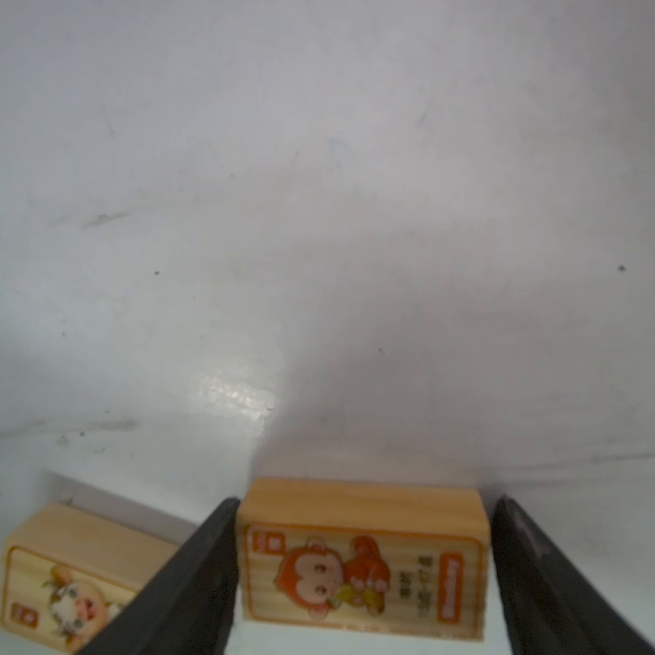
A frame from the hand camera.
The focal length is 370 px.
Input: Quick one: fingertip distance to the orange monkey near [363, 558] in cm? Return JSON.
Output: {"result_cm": 1.0}
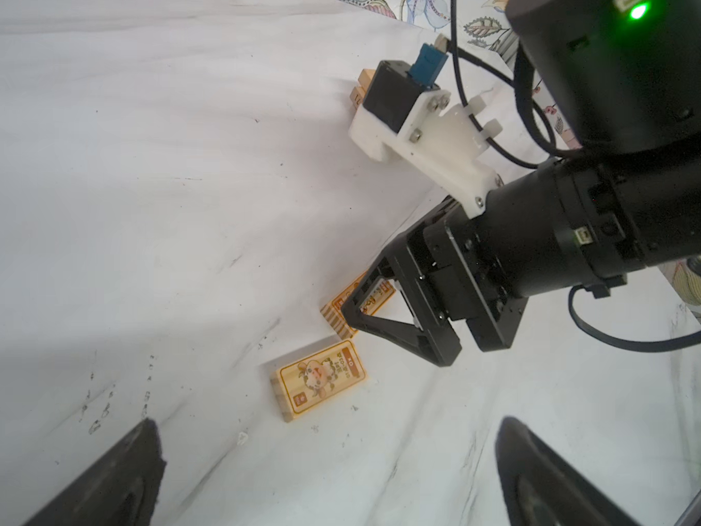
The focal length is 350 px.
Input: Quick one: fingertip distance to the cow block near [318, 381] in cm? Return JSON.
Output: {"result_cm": 13.2}
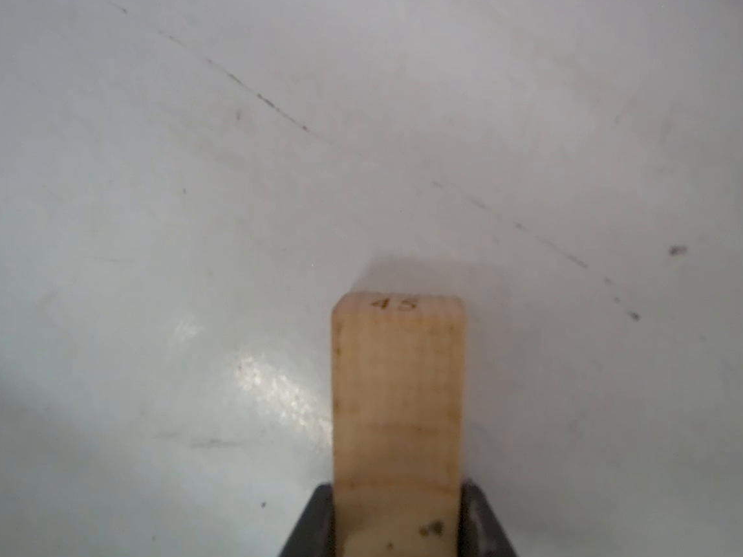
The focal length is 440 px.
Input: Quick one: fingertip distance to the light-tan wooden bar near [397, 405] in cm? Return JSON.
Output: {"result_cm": 2.9}
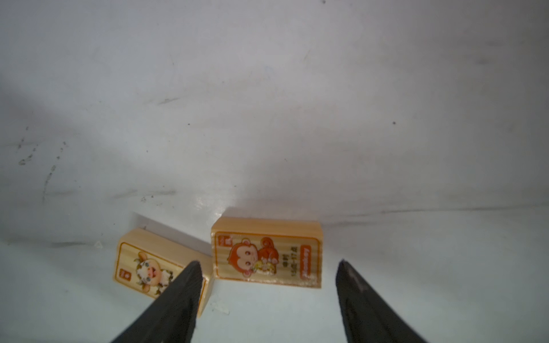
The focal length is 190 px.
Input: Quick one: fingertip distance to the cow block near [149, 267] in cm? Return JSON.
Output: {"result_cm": 7.3}
